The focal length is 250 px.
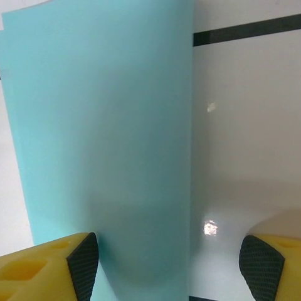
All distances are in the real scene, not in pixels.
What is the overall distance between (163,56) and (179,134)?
0.96 inches

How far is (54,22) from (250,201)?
8.9 cm

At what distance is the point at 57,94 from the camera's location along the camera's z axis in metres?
0.094

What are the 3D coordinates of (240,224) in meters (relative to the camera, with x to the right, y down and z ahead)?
(0.030, 0.024, 0.080)

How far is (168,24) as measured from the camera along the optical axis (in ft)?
0.240

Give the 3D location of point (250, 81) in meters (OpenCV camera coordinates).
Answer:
(0.028, -0.020, 0.068)

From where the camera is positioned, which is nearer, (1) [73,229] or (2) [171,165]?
(2) [171,165]

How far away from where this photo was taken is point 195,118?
0.077 metres

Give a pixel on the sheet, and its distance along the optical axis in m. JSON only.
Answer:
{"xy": [100, 125], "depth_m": 0.088}

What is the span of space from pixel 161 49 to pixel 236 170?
0.145 ft

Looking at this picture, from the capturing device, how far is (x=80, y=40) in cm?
8.6

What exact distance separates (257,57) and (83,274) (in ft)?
0.282

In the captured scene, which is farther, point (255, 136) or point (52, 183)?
point (52, 183)

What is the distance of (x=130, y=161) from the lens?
3.39 inches

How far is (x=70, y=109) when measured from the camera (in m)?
0.093

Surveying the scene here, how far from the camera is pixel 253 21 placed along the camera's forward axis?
65 millimetres

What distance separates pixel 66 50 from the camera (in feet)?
0.291
